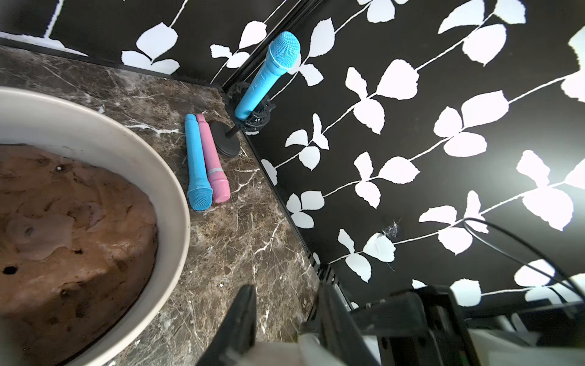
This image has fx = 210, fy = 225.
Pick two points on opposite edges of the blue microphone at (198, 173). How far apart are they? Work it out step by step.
Physical size ≈ 21.6 cm
Edge pixels: (197, 121), (200, 211)
Size in the image = √((200 − 197)² + (211 − 121)²) = 90 px
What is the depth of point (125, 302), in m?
0.200
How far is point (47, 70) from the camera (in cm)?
33.2
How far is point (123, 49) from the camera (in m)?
0.448
